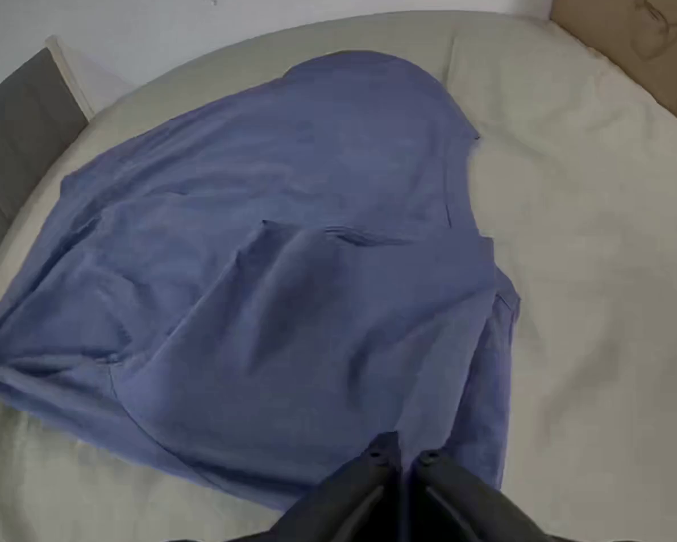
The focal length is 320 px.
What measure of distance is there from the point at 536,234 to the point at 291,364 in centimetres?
17.9

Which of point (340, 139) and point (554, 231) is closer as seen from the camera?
point (554, 231)

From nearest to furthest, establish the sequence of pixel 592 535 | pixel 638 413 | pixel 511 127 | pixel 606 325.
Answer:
pixel 592 535 → pixel 638 413 → pixel 606 325 → pixel 511 127

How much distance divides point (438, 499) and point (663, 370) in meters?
0.173

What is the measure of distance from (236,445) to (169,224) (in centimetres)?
21.0

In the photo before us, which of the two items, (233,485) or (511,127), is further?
(511,127)

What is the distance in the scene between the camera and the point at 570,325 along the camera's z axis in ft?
0.490

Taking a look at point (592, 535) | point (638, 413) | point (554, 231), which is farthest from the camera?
point (554, 231)

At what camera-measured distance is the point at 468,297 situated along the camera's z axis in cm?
16.9

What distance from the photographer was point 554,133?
25.3 cm

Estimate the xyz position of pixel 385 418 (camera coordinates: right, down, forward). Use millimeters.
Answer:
(21, 72, 145)

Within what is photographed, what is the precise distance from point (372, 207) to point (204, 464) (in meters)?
0.199

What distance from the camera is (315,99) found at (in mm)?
340

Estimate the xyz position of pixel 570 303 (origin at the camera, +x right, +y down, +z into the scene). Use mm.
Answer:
(137, 17, 157)

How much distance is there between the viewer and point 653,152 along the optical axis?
22.0 cm

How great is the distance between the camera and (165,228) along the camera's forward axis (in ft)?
0.910

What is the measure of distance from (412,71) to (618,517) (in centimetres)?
45.8

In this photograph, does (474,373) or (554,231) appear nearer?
(474,373)

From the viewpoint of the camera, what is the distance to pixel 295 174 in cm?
27.4

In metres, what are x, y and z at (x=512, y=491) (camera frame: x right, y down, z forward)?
(0.077, 0.102, 0.110)

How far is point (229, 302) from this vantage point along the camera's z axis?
0.206 metres

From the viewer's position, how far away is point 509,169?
0.232 metres

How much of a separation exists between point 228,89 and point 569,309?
57.3 centimetres
